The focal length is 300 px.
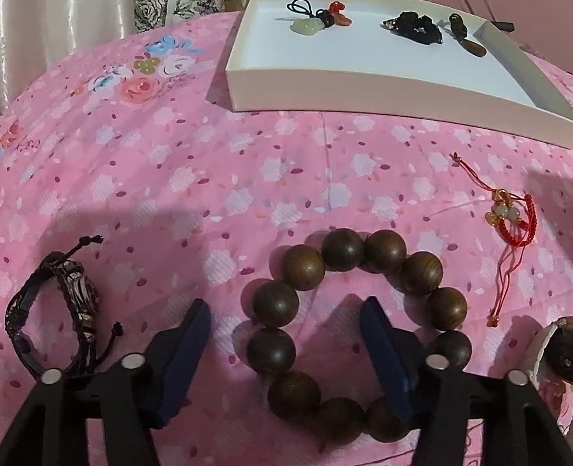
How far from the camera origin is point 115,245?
138 millimetres

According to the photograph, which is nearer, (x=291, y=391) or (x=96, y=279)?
(x=291, y=391)

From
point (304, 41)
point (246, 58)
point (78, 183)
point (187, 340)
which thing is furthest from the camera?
point (304, 41)

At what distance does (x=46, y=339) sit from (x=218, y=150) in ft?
0.487

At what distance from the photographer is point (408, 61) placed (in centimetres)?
23.2

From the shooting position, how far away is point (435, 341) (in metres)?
0.106

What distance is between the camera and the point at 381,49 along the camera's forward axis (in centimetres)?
24.1

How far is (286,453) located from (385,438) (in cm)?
3.8

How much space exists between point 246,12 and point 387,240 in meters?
0.242

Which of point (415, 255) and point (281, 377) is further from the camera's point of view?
point (415, 255)

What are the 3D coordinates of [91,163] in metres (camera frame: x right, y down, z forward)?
(-0.129, -0.046, 0.162)

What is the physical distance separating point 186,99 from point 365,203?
0.489 feet

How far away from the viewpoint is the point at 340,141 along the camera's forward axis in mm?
175

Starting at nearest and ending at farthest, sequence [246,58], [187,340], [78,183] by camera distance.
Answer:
[187,340]
[78,183]
[246,58]

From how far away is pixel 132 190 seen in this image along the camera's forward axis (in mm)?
156

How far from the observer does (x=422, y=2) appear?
27.2 centimetres

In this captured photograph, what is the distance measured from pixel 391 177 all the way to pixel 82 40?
554 millimetres

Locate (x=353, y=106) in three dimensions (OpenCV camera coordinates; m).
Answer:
(0.045, -0.085, 0.184)

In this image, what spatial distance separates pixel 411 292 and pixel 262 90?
0.482 ft

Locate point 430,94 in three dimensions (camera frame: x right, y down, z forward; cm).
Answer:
(9.7, -9.3, 16.7)

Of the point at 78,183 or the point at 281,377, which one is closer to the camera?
the point at 281,377

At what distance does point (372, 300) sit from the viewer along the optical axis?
110 mm

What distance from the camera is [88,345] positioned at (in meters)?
0.104
